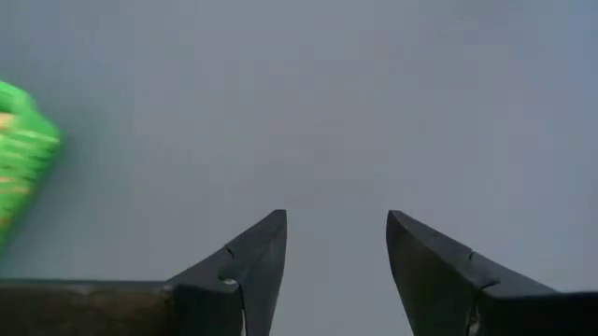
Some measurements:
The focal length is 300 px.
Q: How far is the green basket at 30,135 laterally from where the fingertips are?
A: Maybe 17.0 cm to the left.
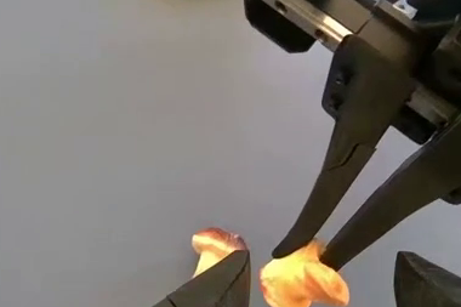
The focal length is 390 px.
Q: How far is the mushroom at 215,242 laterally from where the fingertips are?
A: Maybe 4.1 cm to the left.
